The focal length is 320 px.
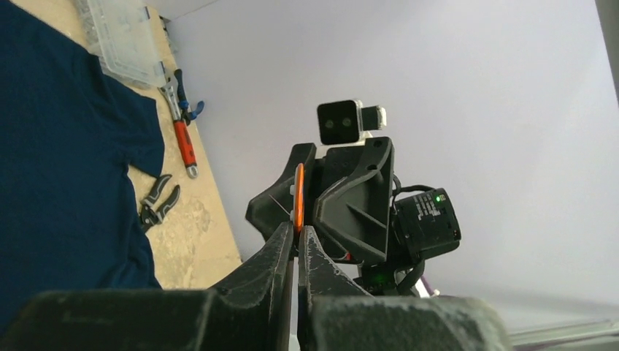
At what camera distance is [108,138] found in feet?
1.655

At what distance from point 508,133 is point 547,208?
7.61 inches

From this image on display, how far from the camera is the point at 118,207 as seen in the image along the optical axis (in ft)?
1.606

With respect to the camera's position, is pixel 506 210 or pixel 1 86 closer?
pixel 1 86

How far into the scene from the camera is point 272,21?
2.558 ft

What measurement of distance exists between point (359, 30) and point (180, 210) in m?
0.572

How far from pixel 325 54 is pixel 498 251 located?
631 mm

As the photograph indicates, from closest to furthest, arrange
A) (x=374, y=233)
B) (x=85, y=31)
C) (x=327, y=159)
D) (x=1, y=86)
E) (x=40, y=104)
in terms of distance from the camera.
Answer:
(x=374, y=233) < (x=327, y=159) < (x=1, y=86) < (x=40, y=104) < (x=85, y=31)

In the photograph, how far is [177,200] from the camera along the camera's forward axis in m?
0.641

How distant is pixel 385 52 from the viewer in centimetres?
73.8

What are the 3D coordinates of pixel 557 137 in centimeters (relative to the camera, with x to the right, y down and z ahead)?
(53.9, -8.6, 68.9)

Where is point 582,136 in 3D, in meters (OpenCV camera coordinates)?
(0.585, -0.088, 0.679)

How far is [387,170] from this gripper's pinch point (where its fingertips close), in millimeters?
129

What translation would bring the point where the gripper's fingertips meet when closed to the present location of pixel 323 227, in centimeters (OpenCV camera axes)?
(1.3, 0.4, 3.0)

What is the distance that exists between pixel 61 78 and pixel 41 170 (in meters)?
0.150

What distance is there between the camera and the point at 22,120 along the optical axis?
0.388 metres

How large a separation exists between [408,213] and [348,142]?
9.3 centimetres

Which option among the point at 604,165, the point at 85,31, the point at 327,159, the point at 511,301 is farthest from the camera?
the point at 511,301

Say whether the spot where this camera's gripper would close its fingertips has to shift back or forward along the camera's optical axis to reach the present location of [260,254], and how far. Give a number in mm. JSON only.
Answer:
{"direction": "back", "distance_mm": 47}

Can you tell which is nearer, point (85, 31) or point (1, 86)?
point (1, 86)

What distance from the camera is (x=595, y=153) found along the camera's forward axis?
2.228 ft

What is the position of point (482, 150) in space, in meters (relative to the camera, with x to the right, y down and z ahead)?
(0.389, -0.061, 0.724)

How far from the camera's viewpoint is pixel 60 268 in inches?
15.20

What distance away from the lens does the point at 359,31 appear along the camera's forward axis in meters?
0.744

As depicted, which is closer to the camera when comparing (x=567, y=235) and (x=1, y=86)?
(x=1, y=86)

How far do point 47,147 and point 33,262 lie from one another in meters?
0.149

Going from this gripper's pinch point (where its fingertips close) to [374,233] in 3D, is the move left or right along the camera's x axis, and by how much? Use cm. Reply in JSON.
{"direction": "right", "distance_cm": 5.1}
